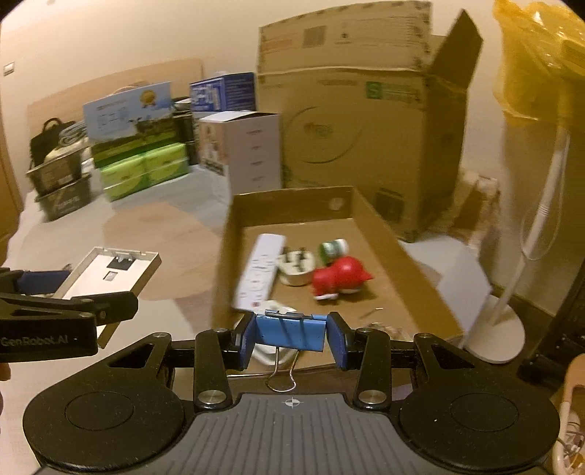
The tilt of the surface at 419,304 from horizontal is 89 deg.
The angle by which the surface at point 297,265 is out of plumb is 84 deg.
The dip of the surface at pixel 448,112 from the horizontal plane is 90 deg.
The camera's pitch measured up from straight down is 57 deg.
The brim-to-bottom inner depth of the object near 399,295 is 2.4 in.
